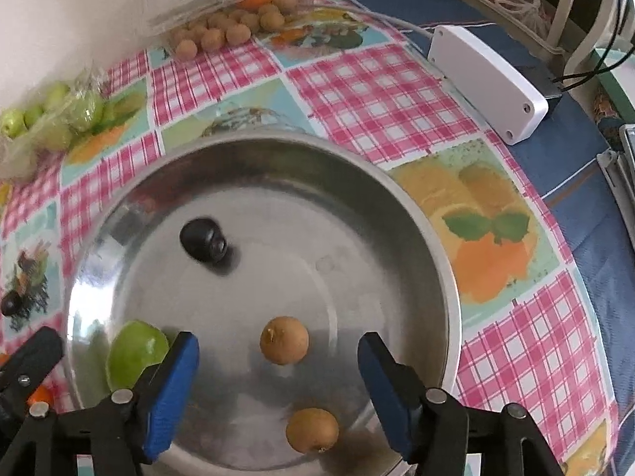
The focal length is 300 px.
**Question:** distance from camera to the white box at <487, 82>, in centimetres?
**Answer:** 15.7 cm

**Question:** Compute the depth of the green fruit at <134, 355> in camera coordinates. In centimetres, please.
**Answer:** 14.4 cm

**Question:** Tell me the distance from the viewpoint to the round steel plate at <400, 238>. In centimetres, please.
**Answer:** 14.7 cm

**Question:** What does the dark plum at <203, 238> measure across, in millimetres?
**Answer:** 24 mm

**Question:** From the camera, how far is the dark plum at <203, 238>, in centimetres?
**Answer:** 16.4 cm

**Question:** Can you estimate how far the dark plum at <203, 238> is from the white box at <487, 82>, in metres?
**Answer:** 0.240 m

